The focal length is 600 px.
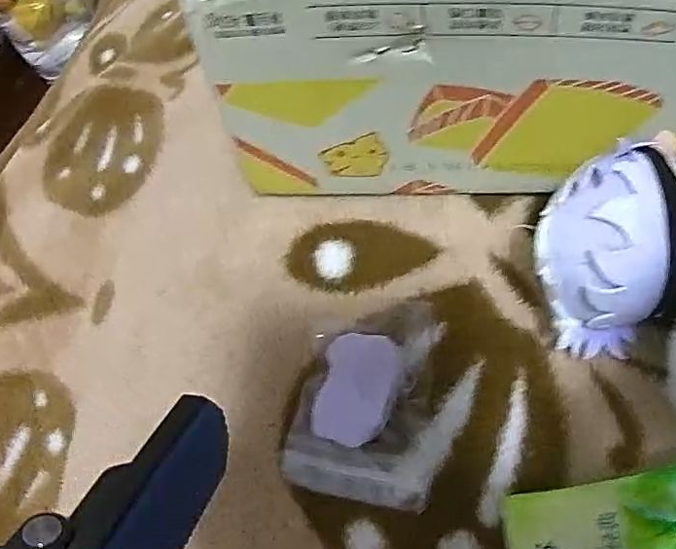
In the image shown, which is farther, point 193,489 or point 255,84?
point 255,84

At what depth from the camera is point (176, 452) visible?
96 mm

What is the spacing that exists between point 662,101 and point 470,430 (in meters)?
0.14

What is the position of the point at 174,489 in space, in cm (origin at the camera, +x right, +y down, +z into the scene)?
(-2.9, 3.5, 9.4)

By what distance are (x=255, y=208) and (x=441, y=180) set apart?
85 millimetres

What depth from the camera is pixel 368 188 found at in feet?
0.83

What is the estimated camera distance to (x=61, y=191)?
32.1 cm

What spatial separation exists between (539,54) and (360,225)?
108 mm

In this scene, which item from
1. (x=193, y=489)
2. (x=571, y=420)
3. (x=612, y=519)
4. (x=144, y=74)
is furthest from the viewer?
(x=144, y=74)

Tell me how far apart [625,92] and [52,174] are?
30.9cm

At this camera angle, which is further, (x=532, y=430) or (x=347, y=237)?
(x=347, y=237)

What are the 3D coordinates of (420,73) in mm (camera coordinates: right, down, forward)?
(26, -67, 191)

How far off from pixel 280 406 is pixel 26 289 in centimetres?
16.5

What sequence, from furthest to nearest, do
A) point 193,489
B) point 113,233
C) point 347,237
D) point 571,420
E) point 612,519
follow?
point 113,233 > point 347,237 > point 571,420 > point 612,519 > point 193,489

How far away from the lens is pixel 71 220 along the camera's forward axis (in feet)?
1.01

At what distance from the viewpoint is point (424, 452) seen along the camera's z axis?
20.7cm

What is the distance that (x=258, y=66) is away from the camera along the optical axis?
0.647ft

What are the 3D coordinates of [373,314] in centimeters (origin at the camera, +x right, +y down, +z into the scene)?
(1.4, 1.6, 23.7)

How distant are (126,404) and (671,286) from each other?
0.22 metres

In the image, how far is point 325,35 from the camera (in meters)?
0.18

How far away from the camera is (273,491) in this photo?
215mm

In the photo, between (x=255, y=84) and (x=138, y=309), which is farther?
(x=138, y=309)

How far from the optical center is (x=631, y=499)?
0.540 ft
